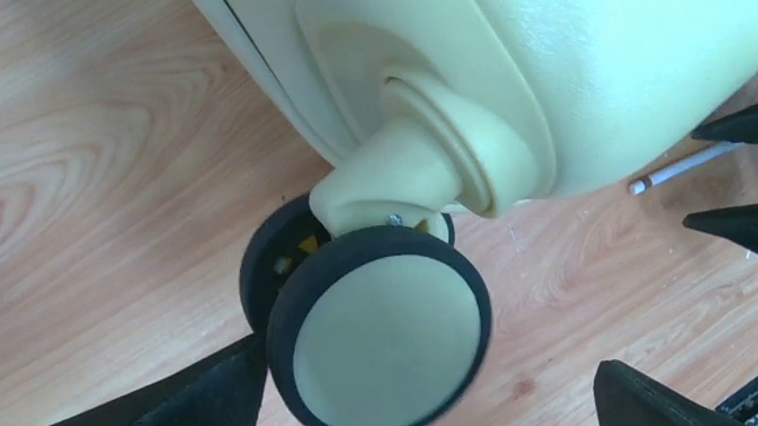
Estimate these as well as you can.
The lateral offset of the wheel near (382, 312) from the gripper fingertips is 0.4 inches left.
